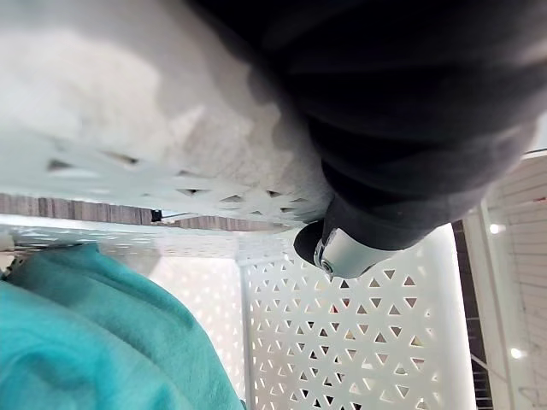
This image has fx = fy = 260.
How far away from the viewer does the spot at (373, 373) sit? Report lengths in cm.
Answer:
17
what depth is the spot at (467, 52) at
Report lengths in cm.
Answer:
4
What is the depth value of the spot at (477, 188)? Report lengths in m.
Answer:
0.06
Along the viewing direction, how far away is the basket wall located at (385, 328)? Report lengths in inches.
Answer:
7
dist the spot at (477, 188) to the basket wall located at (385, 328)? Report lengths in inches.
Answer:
6
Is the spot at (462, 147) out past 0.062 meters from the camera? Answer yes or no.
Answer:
no
